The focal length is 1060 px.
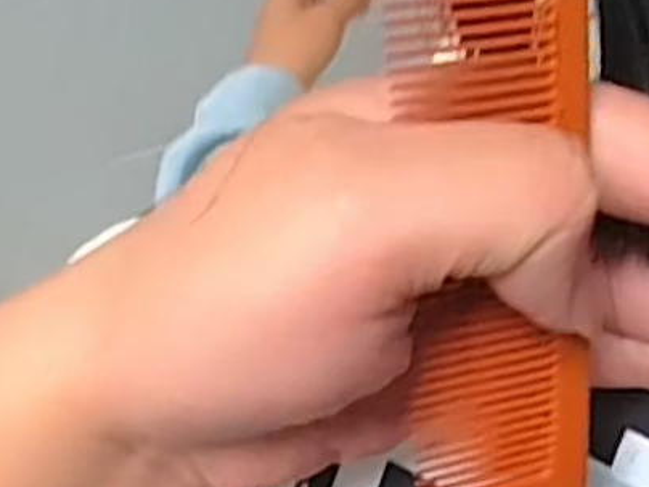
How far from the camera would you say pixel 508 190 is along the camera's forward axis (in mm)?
145

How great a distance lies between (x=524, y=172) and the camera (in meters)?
0.145

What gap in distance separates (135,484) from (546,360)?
76 mm

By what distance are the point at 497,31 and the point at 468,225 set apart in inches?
1.32

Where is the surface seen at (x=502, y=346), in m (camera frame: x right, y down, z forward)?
(0.030, 0.018, 0.179)

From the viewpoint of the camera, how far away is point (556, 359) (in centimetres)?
18.1

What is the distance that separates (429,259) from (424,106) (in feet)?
0.087

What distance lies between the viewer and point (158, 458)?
19.2cm

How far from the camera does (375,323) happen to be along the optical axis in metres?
0.152

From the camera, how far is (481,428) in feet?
0.605

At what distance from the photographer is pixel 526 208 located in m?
0.145

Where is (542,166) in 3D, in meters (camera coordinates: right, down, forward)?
(0.030, -0.011, 0.145)

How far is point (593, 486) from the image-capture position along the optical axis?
0.222 metres

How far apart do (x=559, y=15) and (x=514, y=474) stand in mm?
82

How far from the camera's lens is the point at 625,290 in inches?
7.52

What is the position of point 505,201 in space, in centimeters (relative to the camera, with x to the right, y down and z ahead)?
(2.5, -0.6, 14.5)

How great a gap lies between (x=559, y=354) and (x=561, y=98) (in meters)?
0.046
